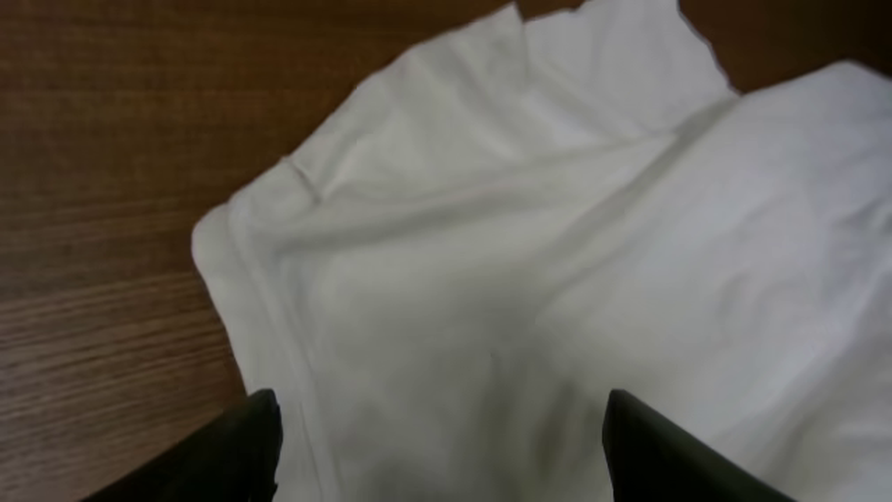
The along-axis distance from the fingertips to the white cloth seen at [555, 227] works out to twelve centimetres.
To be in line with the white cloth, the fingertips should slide five centimetres right.
